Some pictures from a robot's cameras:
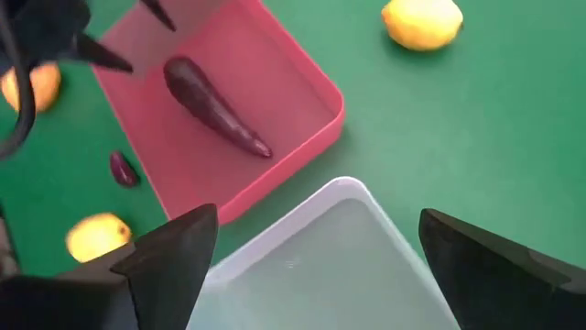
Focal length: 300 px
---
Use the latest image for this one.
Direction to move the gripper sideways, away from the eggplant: right.
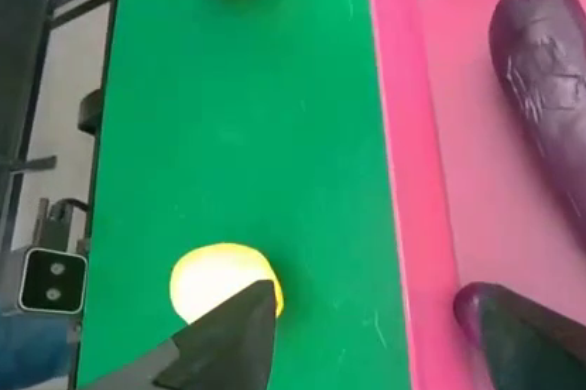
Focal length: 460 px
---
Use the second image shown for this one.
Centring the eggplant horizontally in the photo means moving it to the left.
